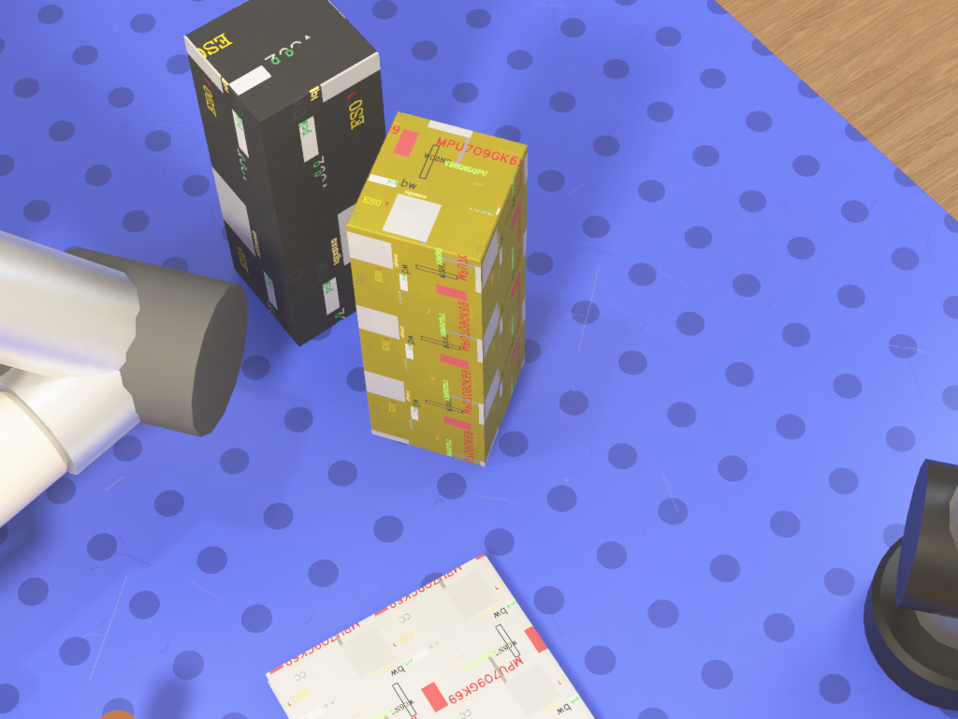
> In this picture, how far from the camera is the box seen at (441, 285), in cm?
95.1 cm
> In this picture, how far from the camera is the spot at (903, 86), in cm?
237.6 cm
> In this picture, how far from the camera is the spot at (147, 653), in cm?
104.5 cm
> In this picture, how far from the camera is the spot at (347, 226), in cm?
93.4 cm
